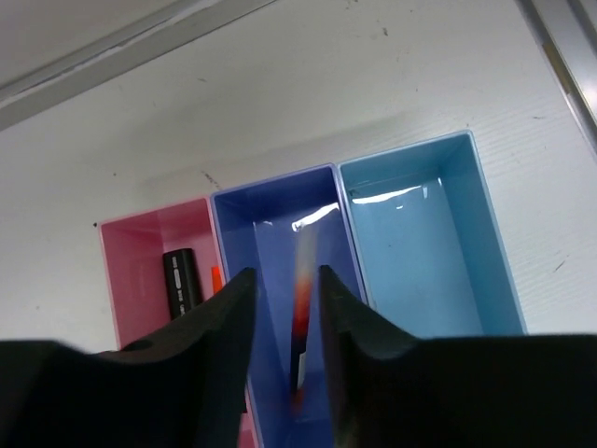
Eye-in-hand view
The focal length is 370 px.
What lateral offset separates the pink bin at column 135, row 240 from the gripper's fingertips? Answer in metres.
Left by 0.107 meters.
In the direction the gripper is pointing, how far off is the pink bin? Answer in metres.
0.073 meters.
